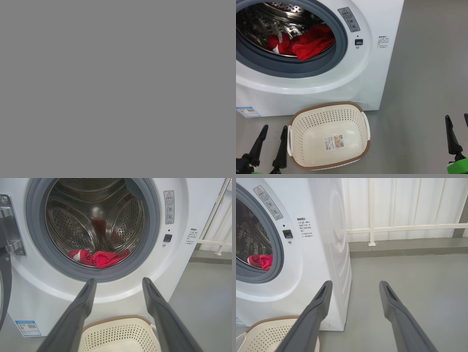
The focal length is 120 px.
Operator: Estimate, in the real 3D scene, the distance from the spot at 108,312 to the metal hinge at 8,224.
Robot: Roughly 41.2 centimeters.
Operator: Quick one: depth of the metal hinge at 8,224?
Robot: Roughly 26.3 centimeters.
Operator: Quick one: depth of the spot at 2,306?
Robot: Roughly 21.2 centimeters.
Operator: Depth order question: does the spot at 97,333 come after the spot at 200,261 going away from the camera? Return a boolean.
Robot: False
Operator: As seen in the photo, which lies farther from the camera: the spot at 108,312 or the spot at 208,233?
Robot: The spot at 208,233.
Operator: Can you tell how far the spot at 157,212 is from the camera?
Robot: Roughly 30.9 centimeters.
Operator: In this photo, does the spot at 55,272 lie less than 60 centimeters from the point the shot was taken from? Return a boolean.
Robot: True
Operator: How long would a straight line from the spot at 97,333 to the spot at 55,272 be?
Robot: Roughly 29.2 centimeters.
